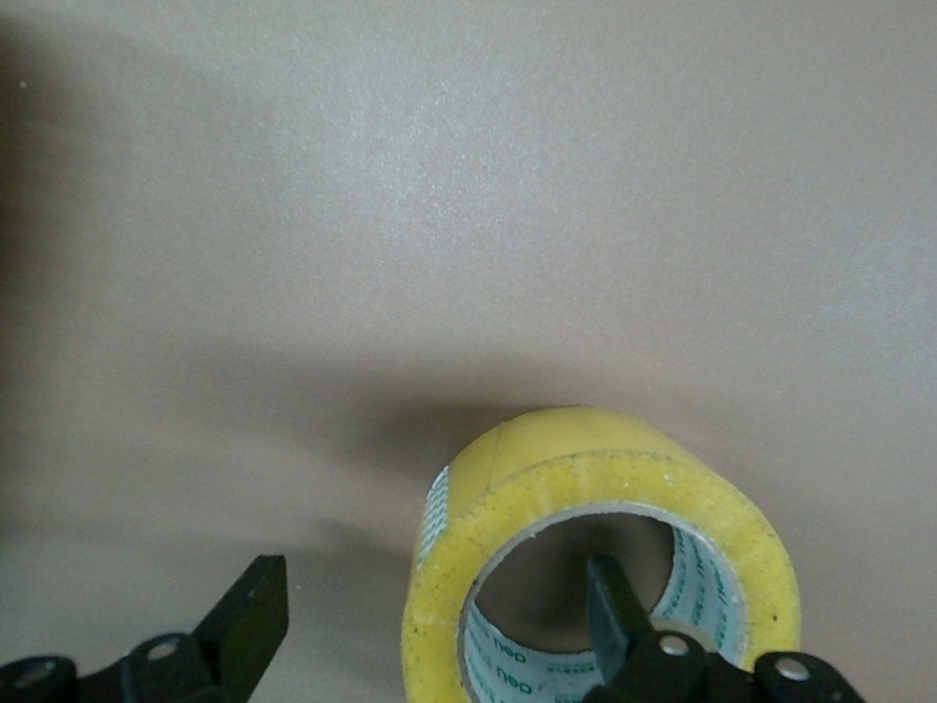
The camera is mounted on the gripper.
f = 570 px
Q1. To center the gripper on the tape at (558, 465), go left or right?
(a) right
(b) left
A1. a

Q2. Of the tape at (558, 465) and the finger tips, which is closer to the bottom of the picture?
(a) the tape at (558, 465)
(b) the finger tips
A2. b

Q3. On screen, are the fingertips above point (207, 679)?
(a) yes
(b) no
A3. a

